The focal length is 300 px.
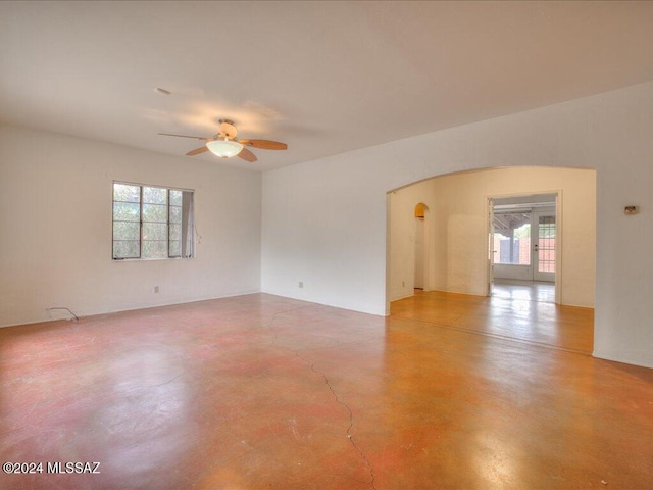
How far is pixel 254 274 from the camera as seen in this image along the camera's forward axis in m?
7.33

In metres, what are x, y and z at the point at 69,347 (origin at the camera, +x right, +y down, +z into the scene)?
(-3.00, 1.20, 3.56)

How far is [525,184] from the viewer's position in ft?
21.5

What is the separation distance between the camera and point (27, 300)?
451 centimetres

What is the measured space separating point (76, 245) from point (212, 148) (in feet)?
10.4

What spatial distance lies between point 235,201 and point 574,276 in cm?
721

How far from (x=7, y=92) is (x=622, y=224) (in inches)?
266

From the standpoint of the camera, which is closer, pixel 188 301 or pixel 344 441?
pixel 344 441

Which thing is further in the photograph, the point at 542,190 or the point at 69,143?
the point at 542,190

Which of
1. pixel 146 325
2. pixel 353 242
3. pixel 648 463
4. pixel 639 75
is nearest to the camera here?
pixel 648 463

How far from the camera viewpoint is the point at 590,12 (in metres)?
2.10

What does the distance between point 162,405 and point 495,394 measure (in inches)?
106

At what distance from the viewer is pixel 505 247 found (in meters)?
11.1

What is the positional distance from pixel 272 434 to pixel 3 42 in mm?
3690

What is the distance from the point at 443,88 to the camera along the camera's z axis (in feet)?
10.4

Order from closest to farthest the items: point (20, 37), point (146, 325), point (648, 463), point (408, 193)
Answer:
1. point (648, 463)
2. point (20, 37)
3. point (146, 325)
4. point (408, 193)

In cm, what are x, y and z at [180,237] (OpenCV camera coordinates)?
(-297, -16, 617)

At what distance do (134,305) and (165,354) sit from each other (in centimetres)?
275

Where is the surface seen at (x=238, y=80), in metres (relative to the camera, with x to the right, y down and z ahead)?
(-0.88, -1.64, 3.03)

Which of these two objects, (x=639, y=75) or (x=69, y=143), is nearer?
(x=639, y=75)

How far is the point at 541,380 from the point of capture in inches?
111

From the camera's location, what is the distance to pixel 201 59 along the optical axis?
2.69 meters

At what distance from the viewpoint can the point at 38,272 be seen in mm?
4574
